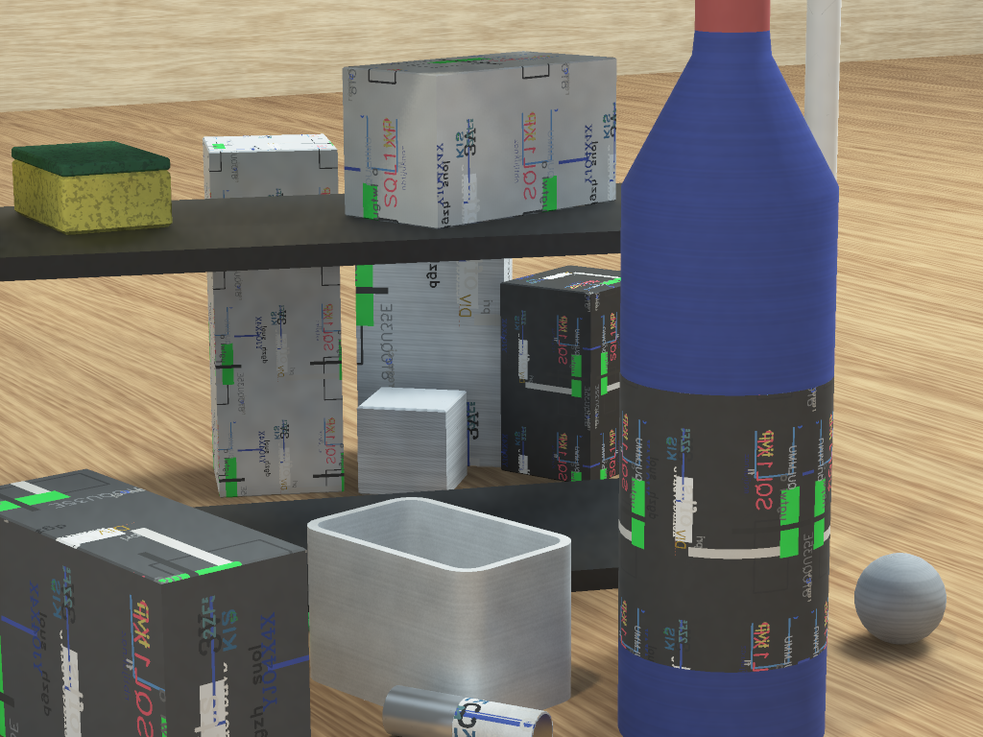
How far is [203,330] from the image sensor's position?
1.841m

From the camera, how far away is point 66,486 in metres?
1.000

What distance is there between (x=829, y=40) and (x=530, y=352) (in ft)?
1.053

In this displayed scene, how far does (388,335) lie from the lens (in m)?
1.410

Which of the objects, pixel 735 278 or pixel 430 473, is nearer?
pixel 735 278

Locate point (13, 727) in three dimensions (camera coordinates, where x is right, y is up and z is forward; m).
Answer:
(-0.200, -0.151, 0.974)

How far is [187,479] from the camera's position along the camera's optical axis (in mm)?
1395

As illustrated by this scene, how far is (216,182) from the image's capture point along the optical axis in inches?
51.73

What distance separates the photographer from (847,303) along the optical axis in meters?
1.937

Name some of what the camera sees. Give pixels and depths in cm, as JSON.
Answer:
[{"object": "battery", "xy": [458, 716], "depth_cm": 95.9}]

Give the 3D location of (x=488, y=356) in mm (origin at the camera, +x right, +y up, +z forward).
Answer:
(-2, 7, 1404)

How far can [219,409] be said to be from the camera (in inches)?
52.81

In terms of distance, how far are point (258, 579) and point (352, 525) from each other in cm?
16.8

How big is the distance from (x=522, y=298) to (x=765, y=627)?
473mm

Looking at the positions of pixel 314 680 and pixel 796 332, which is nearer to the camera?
pixel 796 332

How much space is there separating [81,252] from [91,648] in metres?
0.241

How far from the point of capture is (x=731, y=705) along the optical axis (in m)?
0.943

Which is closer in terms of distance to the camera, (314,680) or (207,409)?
(314,680)
